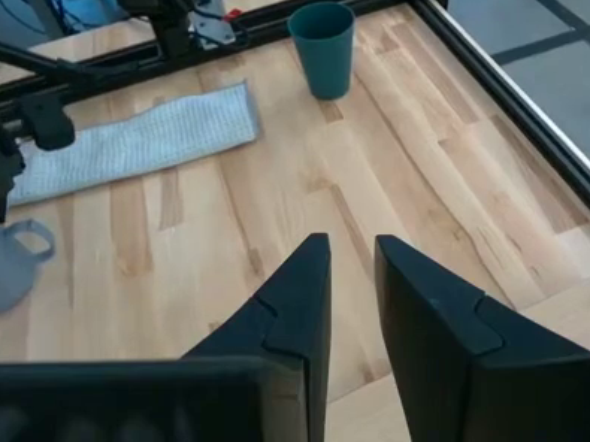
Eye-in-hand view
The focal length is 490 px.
Between the handle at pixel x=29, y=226 and the image centre, which has the larger pixel x-coordinate, the centre or the object?
=> the centre
If the handle is towed to the left on screen, is it being pulled toward the dark green cup?
=> no
Which of the dark green cup or the handle has the larger y coordinate if y increases downward in the image?
=> the handle
